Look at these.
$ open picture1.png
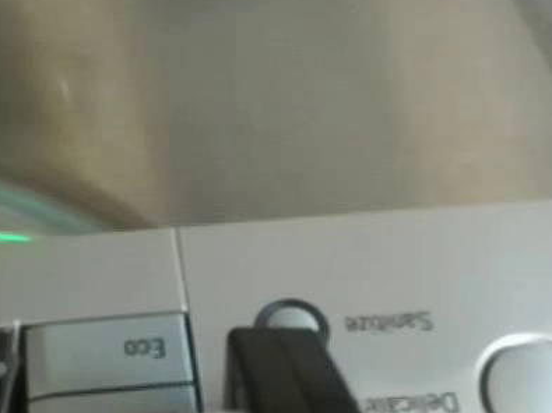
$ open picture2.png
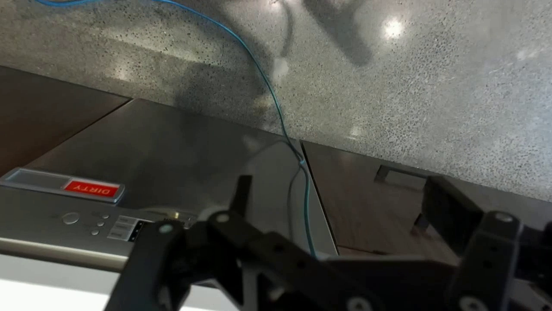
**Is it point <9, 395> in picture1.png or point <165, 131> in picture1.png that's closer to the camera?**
It's point <9, 395> in picture1.png.

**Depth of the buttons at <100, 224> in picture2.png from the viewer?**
I'd estimate 47.2 cm.

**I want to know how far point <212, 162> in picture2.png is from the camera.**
About 80.1 cm.

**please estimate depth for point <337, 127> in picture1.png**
Looks like 25.3 cm.

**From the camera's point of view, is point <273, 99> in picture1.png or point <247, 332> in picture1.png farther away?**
Point <273, 99> in picture1.png is more distant.

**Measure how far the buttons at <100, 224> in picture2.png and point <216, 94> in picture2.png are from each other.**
My estimate is 75.9 cm.

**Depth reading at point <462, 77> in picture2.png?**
Roughly 118.1 cm.

